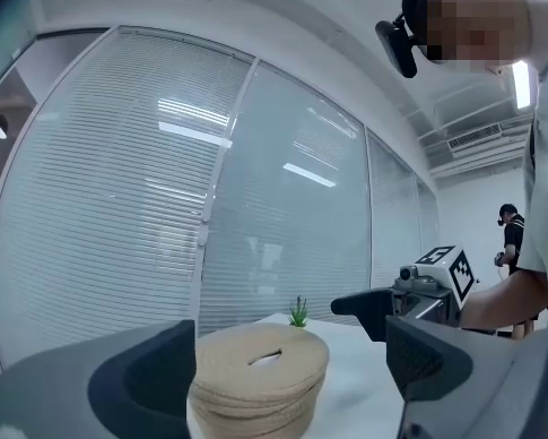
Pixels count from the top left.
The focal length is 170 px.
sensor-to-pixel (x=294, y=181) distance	91.2 centimeters.
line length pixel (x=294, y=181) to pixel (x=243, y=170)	27.6 centimeters.
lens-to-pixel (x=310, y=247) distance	87.3 centimeters.
